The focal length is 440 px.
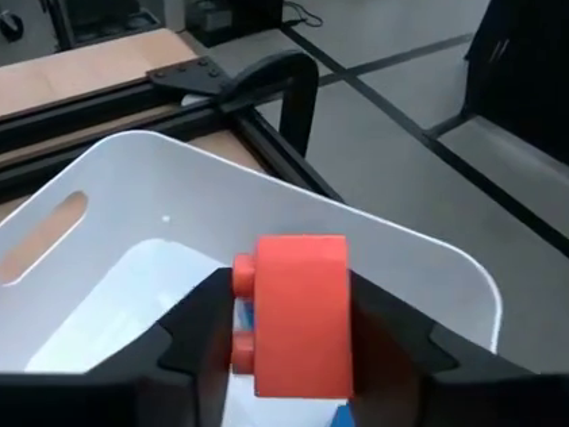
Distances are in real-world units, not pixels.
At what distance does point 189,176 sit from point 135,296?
77mm

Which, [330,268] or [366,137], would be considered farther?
[366,137]

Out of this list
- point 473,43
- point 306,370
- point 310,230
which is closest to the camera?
point 306,370

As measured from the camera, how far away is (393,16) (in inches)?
96.97

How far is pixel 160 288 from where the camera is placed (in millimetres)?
250

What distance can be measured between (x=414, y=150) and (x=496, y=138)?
0.356 metres

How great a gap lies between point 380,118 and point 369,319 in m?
1.841

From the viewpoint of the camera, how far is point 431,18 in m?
2.473

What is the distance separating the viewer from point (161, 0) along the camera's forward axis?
1.819m

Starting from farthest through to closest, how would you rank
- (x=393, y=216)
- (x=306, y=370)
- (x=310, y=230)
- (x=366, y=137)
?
(x=366, y=137), (x=393, y=216), (x=310, y=230), (x=306, y=370)

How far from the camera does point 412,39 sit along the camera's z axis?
229.5cm

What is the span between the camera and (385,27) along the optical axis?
7.778 feet

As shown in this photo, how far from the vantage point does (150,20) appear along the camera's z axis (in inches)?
72.59

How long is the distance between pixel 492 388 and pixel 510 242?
5.069 ft

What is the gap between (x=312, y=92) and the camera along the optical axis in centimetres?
38.8

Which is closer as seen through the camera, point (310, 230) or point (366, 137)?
point (310, 230)

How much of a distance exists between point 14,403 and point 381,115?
191.2cm

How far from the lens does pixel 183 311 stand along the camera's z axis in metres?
0.076

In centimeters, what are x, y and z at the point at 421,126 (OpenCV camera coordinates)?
(54.4, -35.2, 181.1)

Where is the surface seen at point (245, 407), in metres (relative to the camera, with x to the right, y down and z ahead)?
(-0.020, 0.095, 0.213)

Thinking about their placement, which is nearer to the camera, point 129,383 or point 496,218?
point 129,383

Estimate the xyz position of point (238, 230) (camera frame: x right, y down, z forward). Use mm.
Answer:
(-27, 10, 244)

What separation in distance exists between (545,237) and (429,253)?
1.472 metres
